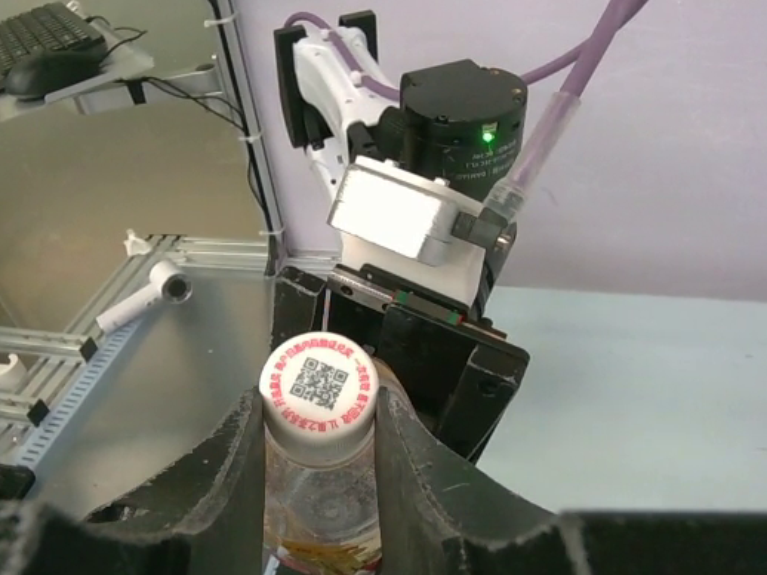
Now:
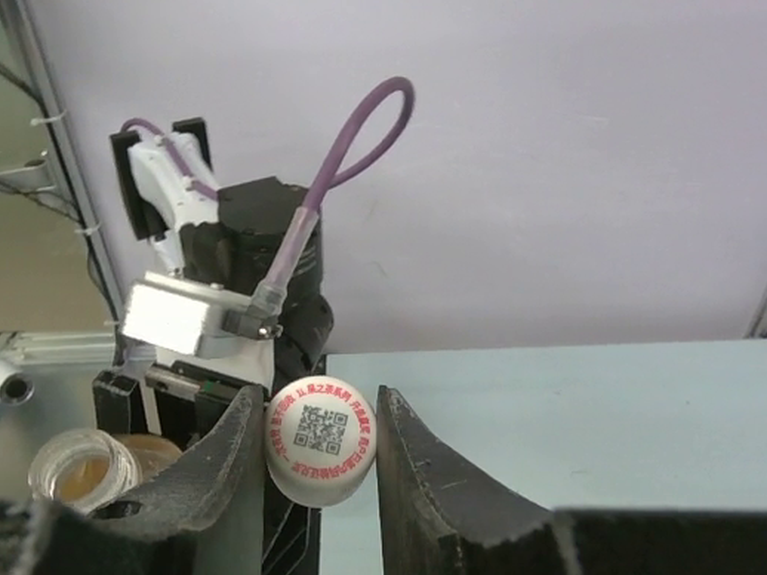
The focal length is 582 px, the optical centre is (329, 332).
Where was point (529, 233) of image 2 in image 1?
[745, 163]
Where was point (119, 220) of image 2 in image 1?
[278, 127]
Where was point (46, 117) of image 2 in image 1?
[218, 18]
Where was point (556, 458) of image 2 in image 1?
[736, 430]
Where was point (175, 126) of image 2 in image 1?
[342, 20]
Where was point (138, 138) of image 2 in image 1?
[303, 33]
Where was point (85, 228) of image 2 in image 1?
[247, 136]
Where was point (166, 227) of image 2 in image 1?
[328, 132]
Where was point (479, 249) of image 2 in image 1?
[675, 180]
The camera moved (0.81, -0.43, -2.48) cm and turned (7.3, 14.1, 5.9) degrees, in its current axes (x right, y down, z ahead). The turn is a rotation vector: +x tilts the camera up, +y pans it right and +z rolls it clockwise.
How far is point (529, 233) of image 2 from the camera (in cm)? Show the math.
In image 1: (745, 163)
Lens distortion: small
Without the rotation = (745, 163) rotated by (-7.3, -14.1, -5.9) degrees = (537, 228)
Shift in x = 537 - 529 = 8 px, too small to triangulate
Depth ≈ 83.9 cm
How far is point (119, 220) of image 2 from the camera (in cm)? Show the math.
In image 1: (278, 127)
Lens distortion: small
Without the rotation = (278, 127) rotated by (-7.3, -14.1, -5.9) degrees = (114, 212)
Shift in y = 212 - 220 = -8 px, too small to triangulate
Depth ≈ 84.5 cm
